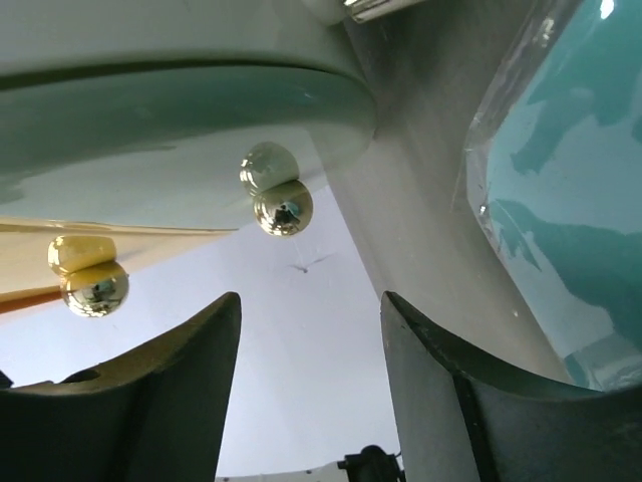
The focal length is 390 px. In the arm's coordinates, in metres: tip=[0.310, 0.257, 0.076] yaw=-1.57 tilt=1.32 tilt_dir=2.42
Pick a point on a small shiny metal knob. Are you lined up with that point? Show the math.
Small shiny metal knob: at (282, 208)
Spot straight below the gripper: (465, 240)
Offset right in the picture ≈ -0.035 m
Offset up in the picture ≈ -0.001 m
Picture right, in the arm's axes = (cos(yaw), sin(yaw)) = (cos(-1.57), sin(-1.57)) = (0.001, -1.000)
Picture up, in the arm's axes = (-sin(yaw), cos(yaw)) = (1.000, 0.001)
Move = offset right × picture right + offset up × picture up = -0.035 × (0.001, -1.000) + (-0.001) × (1.000, 0.001) = (-0.001, 0.035) m
Target = tip + move = (0.310, 0.257) + (-0.001, 0.035) = (0.309, 0.292) m
Distance to move = √((-0.001)² + 0.035²) = 0.035 m
Lined up (within 0.02 m)? 0.035 ≥ 0.02, so no
